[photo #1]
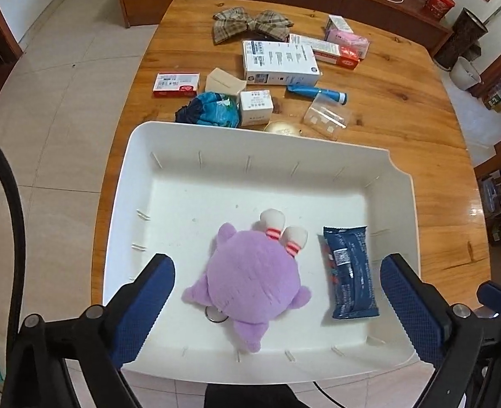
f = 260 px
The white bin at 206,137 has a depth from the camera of 253 millimetres.
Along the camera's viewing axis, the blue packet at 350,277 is 262 millimetres out.
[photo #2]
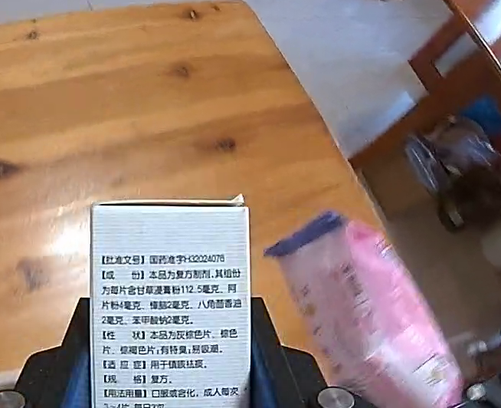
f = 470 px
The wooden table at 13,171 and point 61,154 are 51 millimetres apart.
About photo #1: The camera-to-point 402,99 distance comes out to 386 millimetres.
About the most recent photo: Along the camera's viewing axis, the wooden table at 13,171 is 396 millimetres out.
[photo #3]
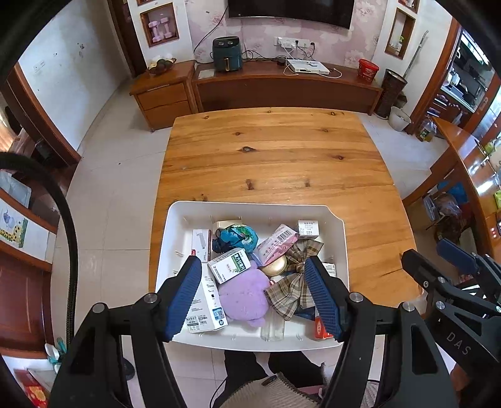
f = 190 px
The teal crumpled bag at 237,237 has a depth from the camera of 313 millimetres.
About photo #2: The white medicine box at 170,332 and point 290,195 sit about 442 millimetres from each other.
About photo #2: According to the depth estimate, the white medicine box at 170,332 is 91 millimetres from the camera.
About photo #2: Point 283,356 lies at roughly 92 millimetres from the camera.
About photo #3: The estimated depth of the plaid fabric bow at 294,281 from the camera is 296 millimetres.
